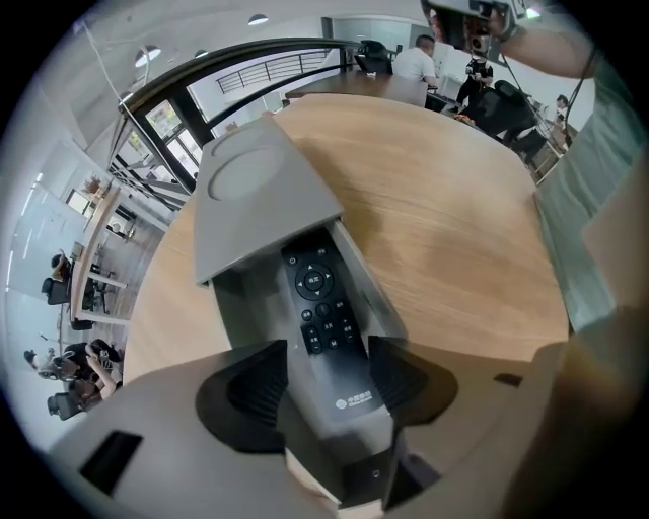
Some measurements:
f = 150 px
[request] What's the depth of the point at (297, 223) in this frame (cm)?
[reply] 10.5 cm
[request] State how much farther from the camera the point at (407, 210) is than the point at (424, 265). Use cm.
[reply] 2.7 cm
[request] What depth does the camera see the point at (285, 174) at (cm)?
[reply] 12.6 cm
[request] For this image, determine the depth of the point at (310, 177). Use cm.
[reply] 11.9 cm
